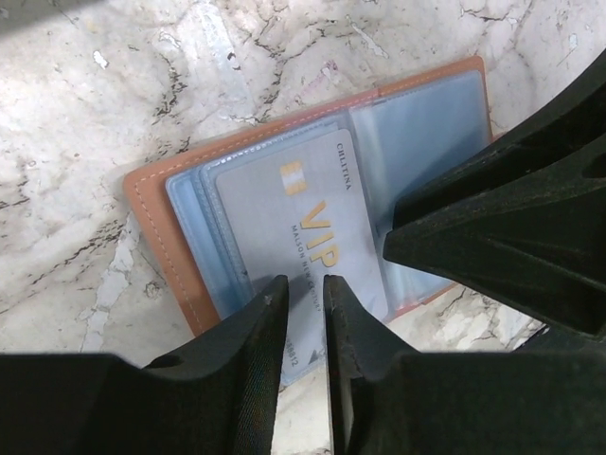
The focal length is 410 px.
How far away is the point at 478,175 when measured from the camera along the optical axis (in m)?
0.151

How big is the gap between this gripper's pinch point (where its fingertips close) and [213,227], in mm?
38

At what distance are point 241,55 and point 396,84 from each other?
0.215 ft

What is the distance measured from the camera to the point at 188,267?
0.142 m

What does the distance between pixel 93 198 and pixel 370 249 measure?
0.102m

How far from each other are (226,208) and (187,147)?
0.082 feet

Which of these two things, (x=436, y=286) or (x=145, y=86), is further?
(x=436, y=286)

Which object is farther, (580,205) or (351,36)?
(351,36)

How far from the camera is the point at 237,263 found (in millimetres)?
143

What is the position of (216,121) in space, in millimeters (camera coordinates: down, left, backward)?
(-36, 30, -143)

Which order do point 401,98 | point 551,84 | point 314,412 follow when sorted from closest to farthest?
point 401,98
point 314,412
point 551,84

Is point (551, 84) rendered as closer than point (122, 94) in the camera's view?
No

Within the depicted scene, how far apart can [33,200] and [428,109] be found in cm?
14.6

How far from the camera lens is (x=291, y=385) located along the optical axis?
7.13 inches

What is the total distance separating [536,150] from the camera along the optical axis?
138 mm

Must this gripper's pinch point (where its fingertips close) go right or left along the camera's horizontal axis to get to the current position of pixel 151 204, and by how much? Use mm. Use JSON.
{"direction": "left", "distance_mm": 50}

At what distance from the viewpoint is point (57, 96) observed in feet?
0.402

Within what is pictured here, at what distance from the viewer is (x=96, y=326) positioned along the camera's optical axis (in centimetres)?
14.1

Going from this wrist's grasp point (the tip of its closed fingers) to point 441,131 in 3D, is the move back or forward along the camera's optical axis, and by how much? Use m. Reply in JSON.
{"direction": "forward", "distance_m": 0.025}

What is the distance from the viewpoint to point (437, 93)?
0.171 m

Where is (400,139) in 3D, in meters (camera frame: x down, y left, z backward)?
(-0.036, -0.040, -0.167)

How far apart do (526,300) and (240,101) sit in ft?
0.407

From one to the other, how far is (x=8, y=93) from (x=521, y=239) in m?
0.161

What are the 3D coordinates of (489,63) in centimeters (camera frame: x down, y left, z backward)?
(-7.8, -8.8, -18.9)

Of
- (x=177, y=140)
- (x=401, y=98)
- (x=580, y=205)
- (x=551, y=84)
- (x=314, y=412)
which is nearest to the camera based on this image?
(x=580, y=205)

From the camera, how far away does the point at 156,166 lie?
5.36 inches

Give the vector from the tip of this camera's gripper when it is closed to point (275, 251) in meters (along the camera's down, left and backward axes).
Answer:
(-0.012, 0.011, 0.001)
